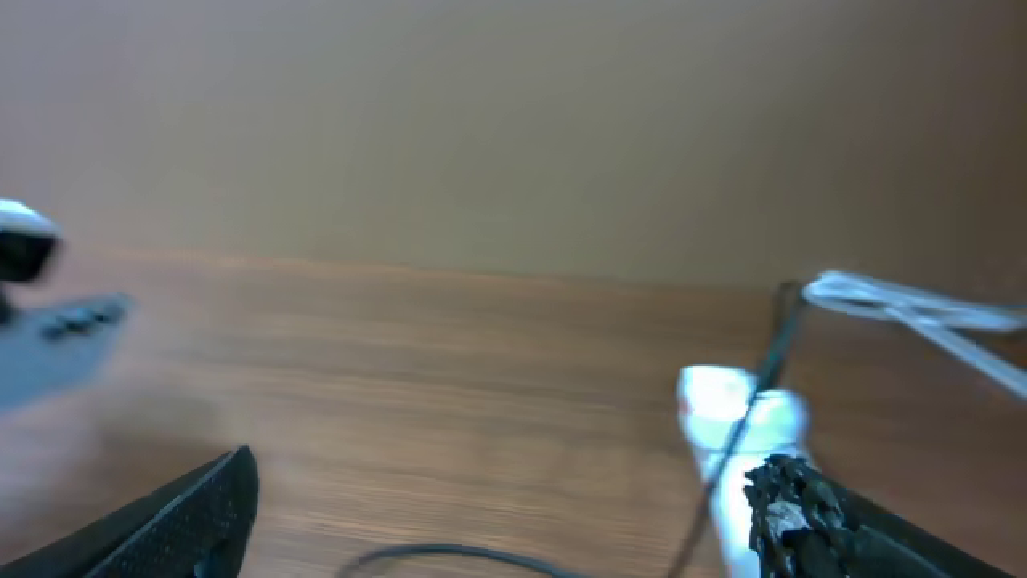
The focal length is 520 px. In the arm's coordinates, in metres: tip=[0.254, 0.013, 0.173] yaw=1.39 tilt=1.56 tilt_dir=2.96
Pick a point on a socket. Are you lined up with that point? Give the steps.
Socket: pixel (777, 423)
Spot straight below the gripper: below the picture
Error right in the picture ≈ 0.177 m
Error up in the picture ≈ 0.192 m
Picture right, in the arm's axes = (cos(yaw), sin(yaw)) = (cos(1.39), sin(1.39)) = (0.180, 0.984)
Picture up, in the arm's axes = (-sin(yaw), cos(yaw)) = (-0.984, 0.180)
Move = error right × picture right + error up × picture up = 0.177 × (0.180, 0.984) + 0.192 × (-0.984, 0.180) = (-0.157, 0.209) m
Target = tip + move = (0.254, 0.013) + (-0.157, 0.209) = (0.097, 0.222) m
Length of the move = √((-0.157)² + 0.209²) = 0.261 m
Lined up (within 0.02 m)? 0.261 ≥ 0.02, so no
